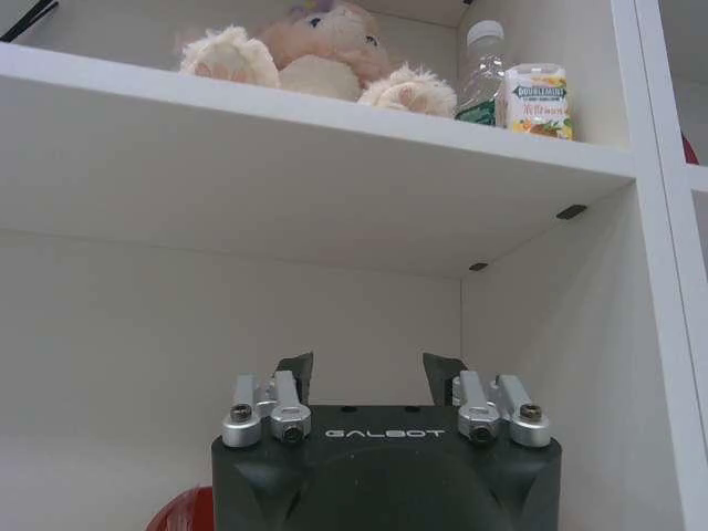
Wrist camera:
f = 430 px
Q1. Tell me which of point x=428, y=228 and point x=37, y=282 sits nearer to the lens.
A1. Point x=428, y=228 is closest.

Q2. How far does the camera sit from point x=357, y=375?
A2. It's 42.4 cm away.

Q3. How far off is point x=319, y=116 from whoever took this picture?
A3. Around 21.7 cm.

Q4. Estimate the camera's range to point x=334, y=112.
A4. Point x=334, y=112 sits about 22.0 cm away.

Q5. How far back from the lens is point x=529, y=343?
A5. The camera is 33.4 cm from point x=529, y=343.

